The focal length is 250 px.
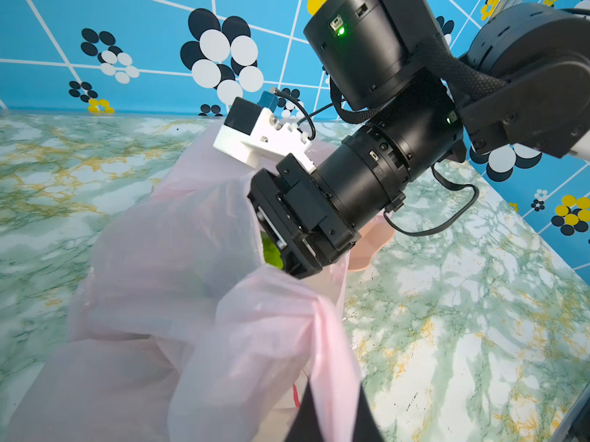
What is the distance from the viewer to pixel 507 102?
4.13 inches

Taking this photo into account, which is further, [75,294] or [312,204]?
[75,294]

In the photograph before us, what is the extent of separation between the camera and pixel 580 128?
0.107 m

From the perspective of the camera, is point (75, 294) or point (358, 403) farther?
point (75, 294)

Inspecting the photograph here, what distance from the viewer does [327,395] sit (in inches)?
2.63

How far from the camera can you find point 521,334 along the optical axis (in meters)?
0.397

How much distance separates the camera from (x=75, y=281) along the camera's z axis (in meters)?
0.338

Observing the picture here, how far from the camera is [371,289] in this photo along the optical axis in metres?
0.398

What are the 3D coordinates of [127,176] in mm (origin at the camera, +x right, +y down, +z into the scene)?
(-261, -69, 437)

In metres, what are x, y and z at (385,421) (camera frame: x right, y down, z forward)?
(0.111, 0.225, 0.299)

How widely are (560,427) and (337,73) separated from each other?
0.540 meters

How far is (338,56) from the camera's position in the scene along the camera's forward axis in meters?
0.140

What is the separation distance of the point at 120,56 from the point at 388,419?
68.1 cm

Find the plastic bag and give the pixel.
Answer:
(181,268)

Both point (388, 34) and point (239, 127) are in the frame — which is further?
point (239, 127)

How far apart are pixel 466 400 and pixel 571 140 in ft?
1.169

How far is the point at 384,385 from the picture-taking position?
32.1 centimetres

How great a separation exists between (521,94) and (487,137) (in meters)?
0.025
